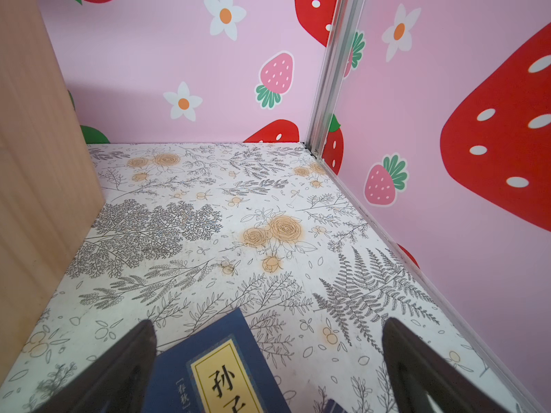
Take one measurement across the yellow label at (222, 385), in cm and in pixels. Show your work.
True span ≈ 3.1 cm
Edges: (200, 395), (246, 375)
Apparent span = √((246 − 200)² + (395 − 375)²) = 50 px
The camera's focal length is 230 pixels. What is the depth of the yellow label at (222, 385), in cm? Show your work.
Distance from the camera = focal length × true span ÷ apparent span = 230 × 3.1 ÷ 50 = 14.3 cm
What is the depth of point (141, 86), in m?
0.38
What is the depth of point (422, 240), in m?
0.30
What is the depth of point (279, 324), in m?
0.20
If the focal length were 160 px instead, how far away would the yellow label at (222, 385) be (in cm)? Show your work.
Distance from the camera = focal length × true span ÷ apparent span = 160 × 3.1 ÷ 50 = 9.9 cm
